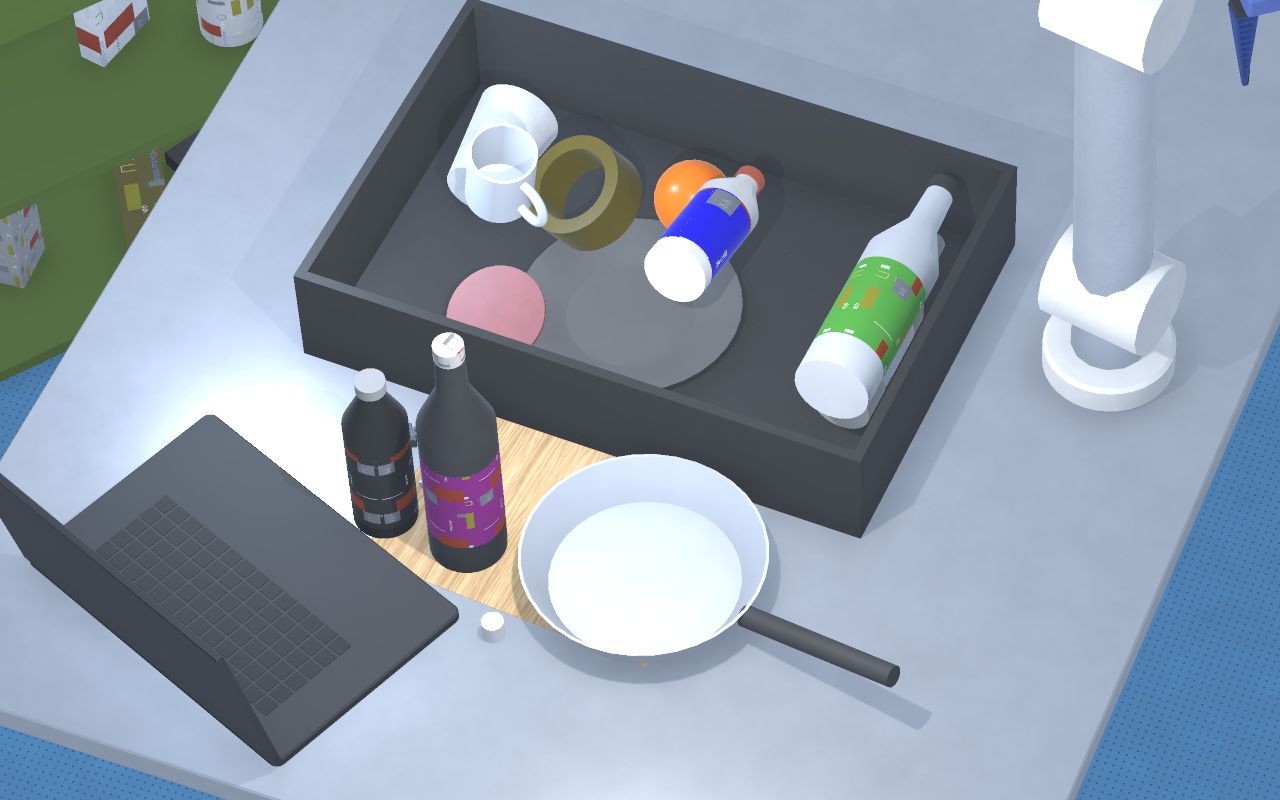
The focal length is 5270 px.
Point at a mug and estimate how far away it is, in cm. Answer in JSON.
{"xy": [503, 175], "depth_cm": 526.5}
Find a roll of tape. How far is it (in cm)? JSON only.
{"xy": [609, 203], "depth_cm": 521.1}
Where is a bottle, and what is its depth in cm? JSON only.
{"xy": [876, 309], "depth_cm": 506.1}
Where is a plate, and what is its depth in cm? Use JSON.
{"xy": [630, 312], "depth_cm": 524.8}
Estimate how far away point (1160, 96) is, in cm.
540.9
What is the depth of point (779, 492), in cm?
507.1
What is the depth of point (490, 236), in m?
5.322
